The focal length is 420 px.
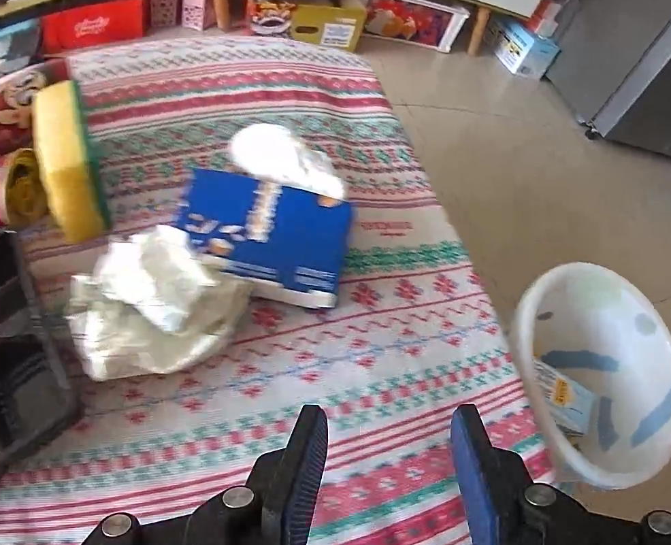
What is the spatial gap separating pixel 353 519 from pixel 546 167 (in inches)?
40.77

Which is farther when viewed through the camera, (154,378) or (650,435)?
(650,435)

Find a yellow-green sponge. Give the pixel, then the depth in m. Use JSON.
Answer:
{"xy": [63, 158], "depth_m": 0.171}

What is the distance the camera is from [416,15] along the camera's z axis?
1.017 metres

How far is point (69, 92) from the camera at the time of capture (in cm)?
19.5

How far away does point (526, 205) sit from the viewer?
33.65 inches

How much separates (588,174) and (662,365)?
3.025 ft

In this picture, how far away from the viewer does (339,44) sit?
95.1cm

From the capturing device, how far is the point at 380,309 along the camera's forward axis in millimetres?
232

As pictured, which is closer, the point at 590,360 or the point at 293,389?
the point at 293,389

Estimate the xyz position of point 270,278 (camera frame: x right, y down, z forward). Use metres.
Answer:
(-0.031, 0.003, 0.200)

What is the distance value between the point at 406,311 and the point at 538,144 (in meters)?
1.001

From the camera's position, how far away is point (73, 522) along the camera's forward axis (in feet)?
0.457

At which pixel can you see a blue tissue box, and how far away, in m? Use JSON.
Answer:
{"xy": [268, 233], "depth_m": 0.210}

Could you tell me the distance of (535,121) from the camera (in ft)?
3.537

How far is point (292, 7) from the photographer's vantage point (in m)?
0.835

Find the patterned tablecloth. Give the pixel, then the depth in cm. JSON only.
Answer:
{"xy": [241, 383], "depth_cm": 19.5}

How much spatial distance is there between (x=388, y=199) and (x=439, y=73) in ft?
3.179

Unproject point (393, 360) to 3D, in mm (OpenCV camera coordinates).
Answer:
(31, 47, 217)

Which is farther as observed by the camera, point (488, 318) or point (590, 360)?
point (590, 360)
